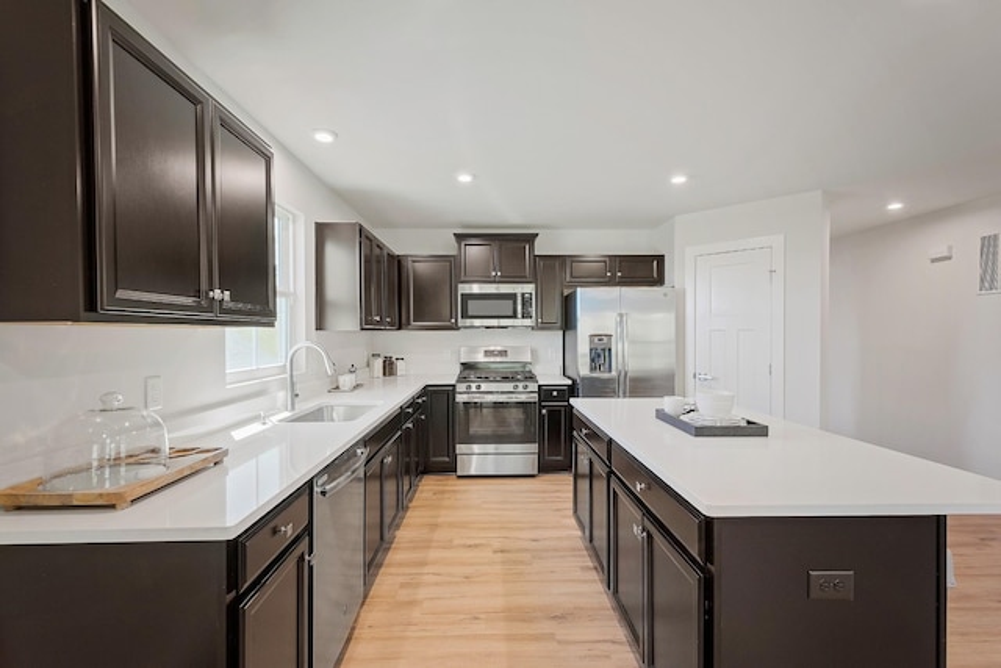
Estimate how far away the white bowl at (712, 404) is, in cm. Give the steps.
Edges: (696, 404), (734, 404)
Physical size ≈ 17.1 cm
Size in pixels = 734 - 696 = 38 px
Focal length ≈ 420 px
Distance from the camera = focal length · physical size / size in pixels = 420 · 17.1 / 38 = 189.0 cm
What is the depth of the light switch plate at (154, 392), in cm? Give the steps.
Edges: (153, 375), (153, 410)
Physical size ≈ 14.0 cm
Size in pixels = 410 - 375 = 35 px
Distance from the camera = focal length · physical size / size in pixels = 420 · 14.0 / 35 = 168.0 cm
